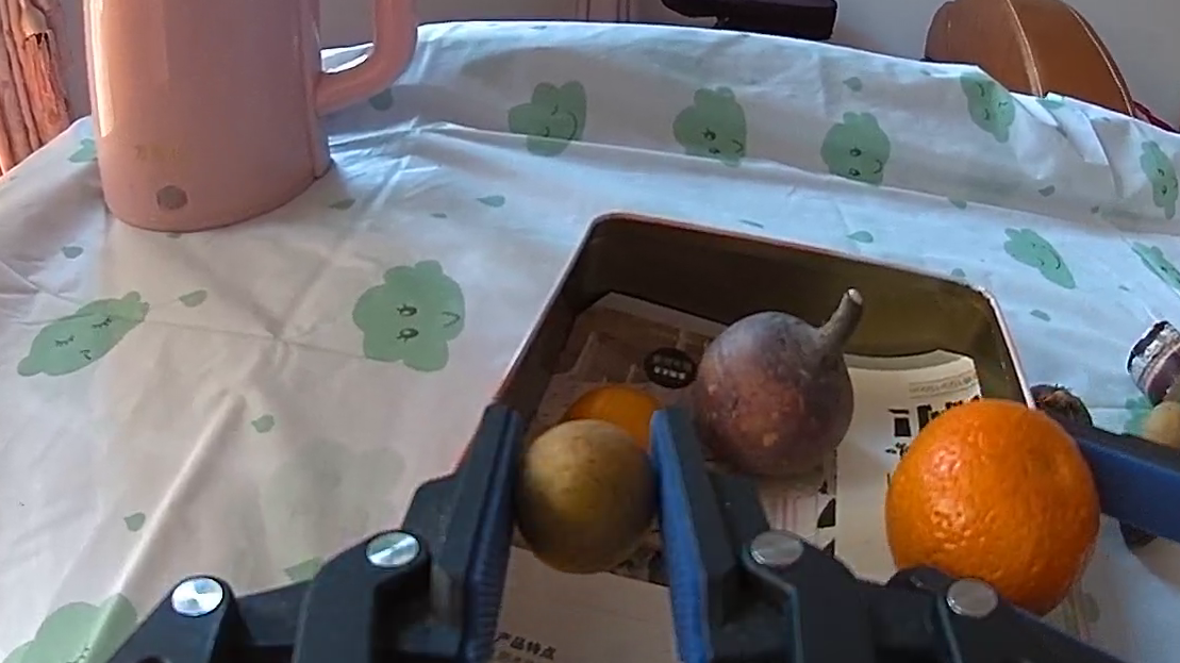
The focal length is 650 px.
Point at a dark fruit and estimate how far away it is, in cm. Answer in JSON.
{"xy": [770, 396], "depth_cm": 16.9}
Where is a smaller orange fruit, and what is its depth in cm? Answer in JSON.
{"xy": [989, 497], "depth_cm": 9.0}
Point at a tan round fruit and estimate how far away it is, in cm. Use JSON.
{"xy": [587, 482], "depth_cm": 10.0}
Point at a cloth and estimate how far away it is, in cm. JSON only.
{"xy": [61, 415], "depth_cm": 18.1}
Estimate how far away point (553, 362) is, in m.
0.212
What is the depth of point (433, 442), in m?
0.196
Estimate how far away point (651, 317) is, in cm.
24.4
